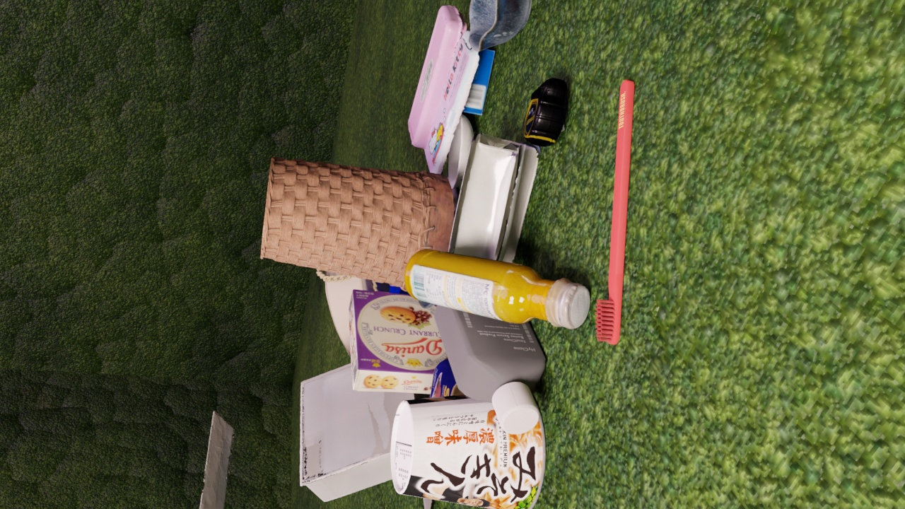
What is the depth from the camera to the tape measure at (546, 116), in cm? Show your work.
Edge pixels: (556, 78), (538, 145)
Physical size across the view ~ 6.9 cm
Size in pixels = sqrt((556 - 538)**2 + (145 - 78)**2) = 69 px
Focal length ~ 650 px
Distance = focal length * physical size / size in pixels = 650 * 6.9 / 69 = 65.0 cm
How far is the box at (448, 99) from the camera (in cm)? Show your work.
Edge pixels: (450, 5), (436, 173)
Physical size across the view ~ 23.3 cm
Size in pixels = sqrt((450 - 436)**2 + (173 - 5)**2) = 169 px
Distance = focal length * physical size / size in pixels = 650 * 23.3 / 169 = 89.6 cm
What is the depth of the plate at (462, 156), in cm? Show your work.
Edge pixels: (467, 118), (450, 187)
Physical size across the view ~ 9.8 cm
Size in pixels = sqrt((467 - 450)**2 + (187 - 118)**2) = 71 px
Distance = focal length * physical size / size in pixels = 650 * 9.8 / 71 = 89.7 cm
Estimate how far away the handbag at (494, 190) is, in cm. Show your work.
Edge pixels: (509, 140), (479, 257)
Physical size across the view ~ 13.6 cm
Size in pixels = sqrt((509 - 479)**2 + (257 - 140)**2) = 121 px
Distance = focal length * physical size / size in pixels = 650 * 13.6 / 121 = 73.1 cm
